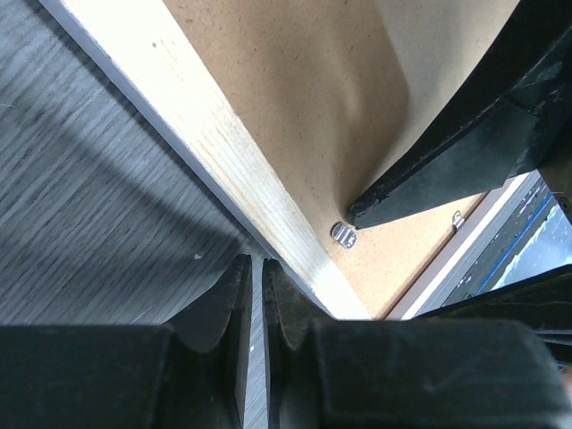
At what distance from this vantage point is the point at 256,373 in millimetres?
198

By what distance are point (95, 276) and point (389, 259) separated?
153 millimetres

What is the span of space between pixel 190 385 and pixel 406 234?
18.6 cm

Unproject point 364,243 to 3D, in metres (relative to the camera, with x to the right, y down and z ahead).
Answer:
(0.038, 0.014, 0.189)

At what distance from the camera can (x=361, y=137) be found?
15.1cm

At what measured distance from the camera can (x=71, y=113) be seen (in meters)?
0.087

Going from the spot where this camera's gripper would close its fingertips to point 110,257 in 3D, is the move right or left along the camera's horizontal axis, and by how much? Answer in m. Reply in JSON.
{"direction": "left", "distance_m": 0.040}

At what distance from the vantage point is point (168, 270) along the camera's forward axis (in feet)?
0.423

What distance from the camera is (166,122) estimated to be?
0.288 ft

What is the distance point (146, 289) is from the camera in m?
0.126

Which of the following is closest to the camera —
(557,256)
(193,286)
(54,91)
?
(54,91)

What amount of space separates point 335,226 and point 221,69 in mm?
86

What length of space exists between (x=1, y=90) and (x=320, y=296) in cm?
13.0

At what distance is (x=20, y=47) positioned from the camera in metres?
0.075

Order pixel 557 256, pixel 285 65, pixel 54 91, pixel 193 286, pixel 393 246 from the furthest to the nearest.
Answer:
pixel 557 256 > pixel 393 246 > pixel 193 286 > pixel 285 65 > pixel 54 91

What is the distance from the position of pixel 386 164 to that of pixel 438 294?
214 millimetres

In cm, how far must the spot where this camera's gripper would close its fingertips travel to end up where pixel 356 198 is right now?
5.2

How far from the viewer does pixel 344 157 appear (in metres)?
0.149

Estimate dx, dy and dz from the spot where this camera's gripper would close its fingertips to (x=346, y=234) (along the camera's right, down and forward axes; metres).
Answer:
(0.039, -0.010, 0.024)

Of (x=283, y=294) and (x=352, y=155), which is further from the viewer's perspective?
(x=352, y=155)

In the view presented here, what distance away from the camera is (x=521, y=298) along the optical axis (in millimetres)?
105

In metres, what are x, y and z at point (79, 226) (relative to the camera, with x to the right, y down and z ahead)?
(-0.056, 0.003, 0.101)

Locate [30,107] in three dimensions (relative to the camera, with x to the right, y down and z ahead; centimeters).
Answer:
(-5.6, -2.4, 8.1)

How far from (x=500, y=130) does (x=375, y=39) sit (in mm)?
50

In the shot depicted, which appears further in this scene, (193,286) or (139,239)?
(193,286)

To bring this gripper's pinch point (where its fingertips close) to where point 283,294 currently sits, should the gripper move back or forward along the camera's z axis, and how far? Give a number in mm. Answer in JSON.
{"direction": "back", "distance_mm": 47}

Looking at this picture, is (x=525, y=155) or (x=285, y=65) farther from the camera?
(x=525, y=155)
